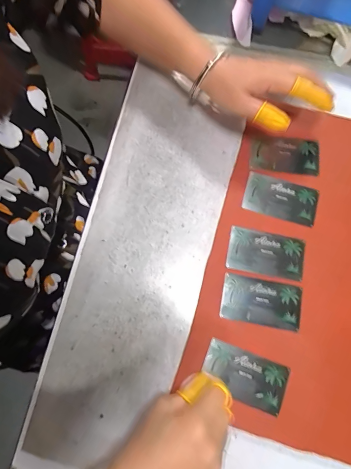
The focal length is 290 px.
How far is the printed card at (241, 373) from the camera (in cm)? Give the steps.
Endpoints: (203, 361), (284, 393)
Real size ≈ 9.0 cm
Size in the image = √((284 − 203)² + (393 − 361)²) = 87 px
Distance = focal length × real size ÷ size in the image = 290 × 9.0 ÷ 87 = 30.0 cm
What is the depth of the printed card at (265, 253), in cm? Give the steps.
Endpoints: (228, 246), (303, 261)
Real size ≈ 8.8 cm
Size in the image = √((303 − 228)² + (261 − 246)²) = 76 px
Distance = focal length × real size ÷ size in the image = 290 × 8.8 ÷ 76 = 33.6 cm
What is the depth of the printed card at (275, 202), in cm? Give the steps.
Endpoints: (245, 189), (316, 209)
Real size ≈ 8.9 cm
Size in the image = √((316 − 245)² + (209 − 189)²) = 74 px
Distance = focal length × real size ÷ size in the image = 290 × 8.9 ÷ 74 = 34.9 cm
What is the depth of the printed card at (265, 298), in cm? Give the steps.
Endpoints: (222, 295), (300, 309)
Real size ≈ 8.8 cm
Size in the image = √((300 − 222)² + (309 − 295)²) = 79 px
Distance = focal length × real size ÷ size in the image = 290 × 8.8 ÷ 79 = 32.3 cm
